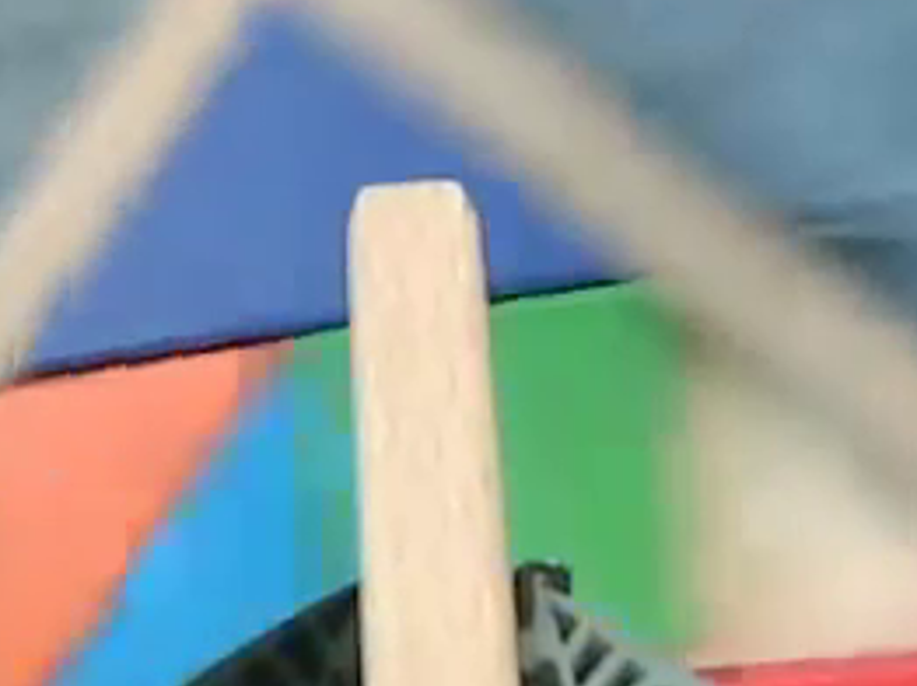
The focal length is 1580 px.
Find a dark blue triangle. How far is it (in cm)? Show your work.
Position in the image: (232, 239)
Edge pixels: (268, 7), (323, 328)
Apparent size = sqrt((323 - 268)^2 + (328 - 7)^2) = 326 px
Real size ≈ 3.3 cm
Depth = focal length * real size / apparent size = 1580 * 3.3 / 326 = 16.0 cm
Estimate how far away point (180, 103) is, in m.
0.163
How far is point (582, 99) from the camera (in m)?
0.152
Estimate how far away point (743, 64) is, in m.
0.153
